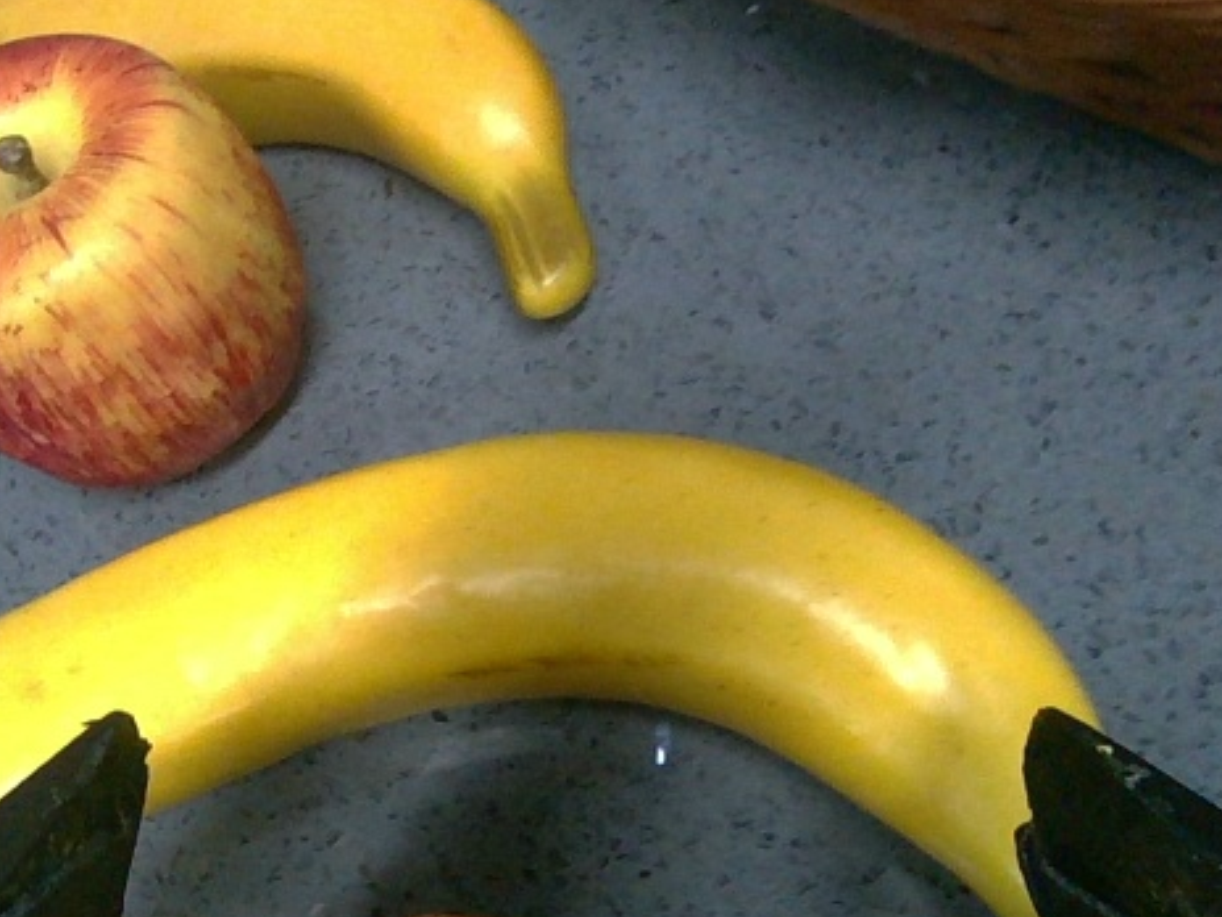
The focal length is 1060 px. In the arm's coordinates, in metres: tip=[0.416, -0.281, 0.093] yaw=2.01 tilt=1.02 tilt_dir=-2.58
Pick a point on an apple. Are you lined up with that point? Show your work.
Apple: pixel (69, 254)
Going straight down, the gripper lands at: (606, 854)
Gap right in the image ~ -0.070 m
Gap up in the image ~ 0.073 m
Image right, in the arm's axes = (cos(yaw), sin(yaw)) = (cos(2.01), sin(2.01)) = (-0.425, 0.905)
Image up, in the arm's axes = (-sin(yaw), cos(yaw)) = (-0.905, -0.425)
Move = gap right * image right + gap up * image up = -0.070 * (-0.425, 0.905) + 0.073 * (-0.905, -0.425) = (-0.036, -0.094) m
Target = tip + move = (0.416, -0.281) + (-0.036, -0.094) = (0.380, -0.375) m
Distance to move = sqrt((-0.036)**2 + (-0.094)**2) = 0.101 m
Lined up (within 0.02 m)? 0.101 >= 0.02, so no
